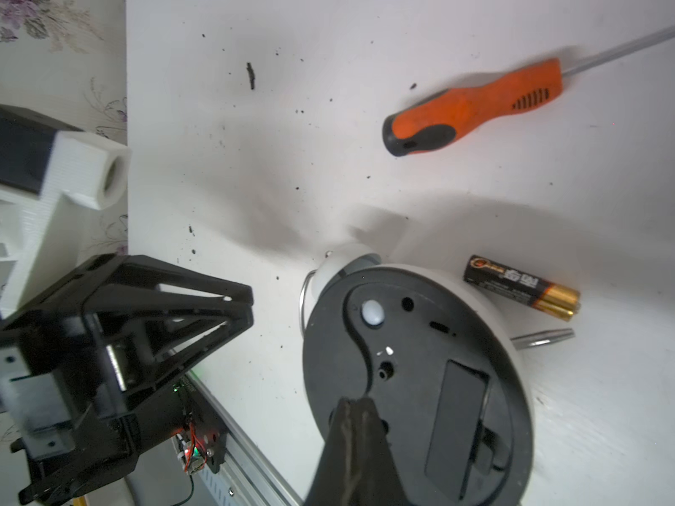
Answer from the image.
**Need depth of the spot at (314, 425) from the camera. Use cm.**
25.3

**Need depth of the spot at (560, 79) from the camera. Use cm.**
11.8

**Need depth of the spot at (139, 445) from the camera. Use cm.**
35.3

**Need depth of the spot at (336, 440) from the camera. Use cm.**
7.5

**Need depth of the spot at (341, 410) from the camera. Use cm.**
8.6

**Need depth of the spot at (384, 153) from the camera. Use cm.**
18.4

